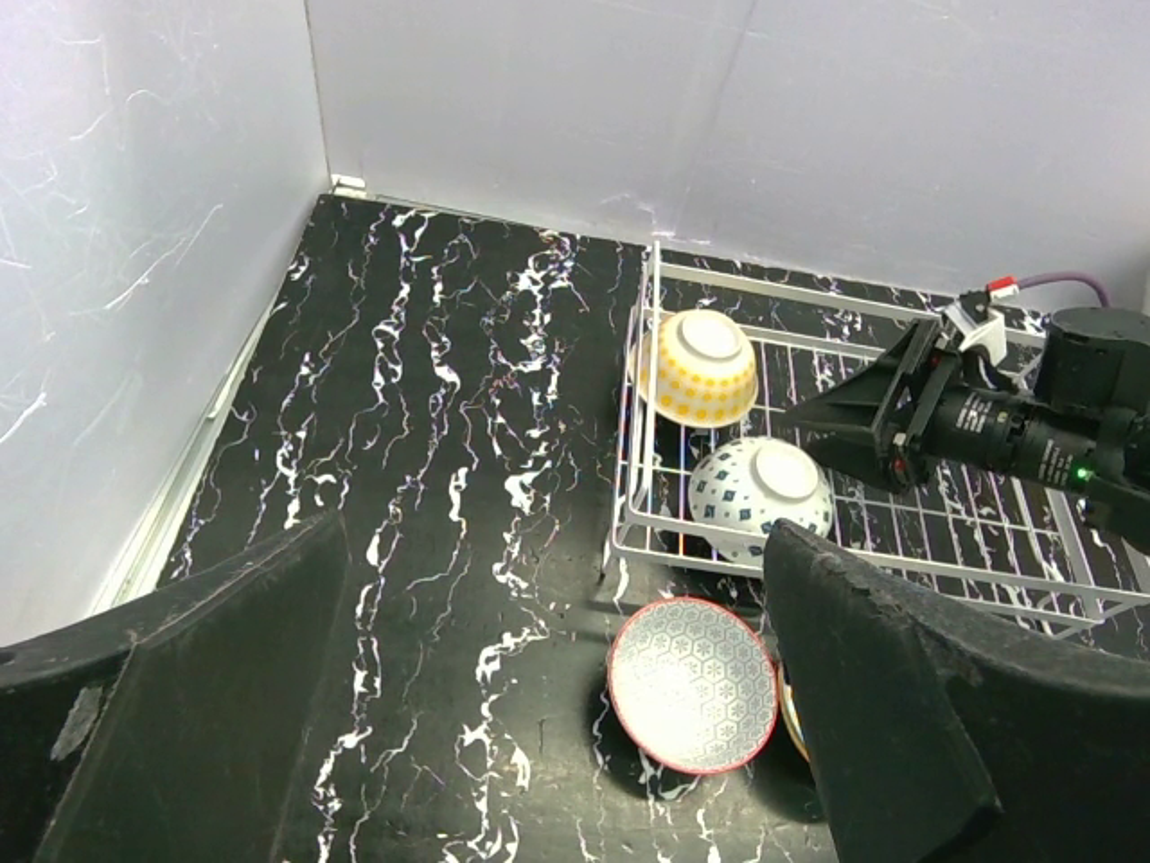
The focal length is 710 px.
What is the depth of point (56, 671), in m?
0.066
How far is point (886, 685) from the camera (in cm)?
9.2
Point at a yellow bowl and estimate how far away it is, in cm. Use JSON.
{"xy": [708, 369], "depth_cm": 58.6}
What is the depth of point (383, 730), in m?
0.476
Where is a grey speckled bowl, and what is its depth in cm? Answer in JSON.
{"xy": [689, 666], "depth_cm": 50.6}
